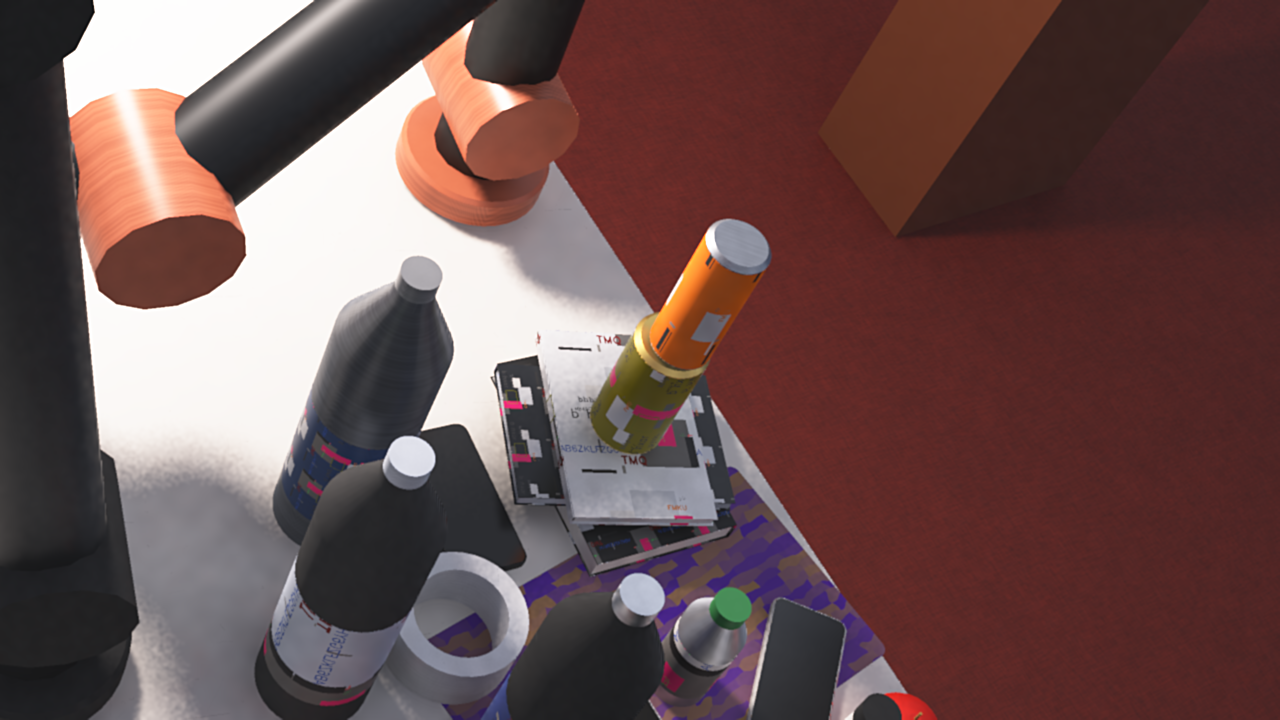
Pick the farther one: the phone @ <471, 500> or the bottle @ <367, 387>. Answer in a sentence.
Ranking the phone @ <471, 500> and the bottle @ <367, 387> by depth, the farther comes out as the phone.
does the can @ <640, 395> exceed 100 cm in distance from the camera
yes
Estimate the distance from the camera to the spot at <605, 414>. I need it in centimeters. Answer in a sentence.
The picture puts the spot at <605, 414> at a depth of 155 cm.
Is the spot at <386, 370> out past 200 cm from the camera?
no
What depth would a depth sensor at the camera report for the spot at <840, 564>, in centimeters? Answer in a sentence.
Judging by eye, the spot at <840, 564> is 258 cm from the camera.
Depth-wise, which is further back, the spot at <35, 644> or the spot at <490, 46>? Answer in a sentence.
As for the spot at <35, 644> and the spot at <490, 46>, the farther away is the spot at <490, 46>.
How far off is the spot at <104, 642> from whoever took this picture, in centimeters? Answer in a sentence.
In camera coordinates, the spot at <104, 642> has a depth of 124 cm.
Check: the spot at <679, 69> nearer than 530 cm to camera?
yes
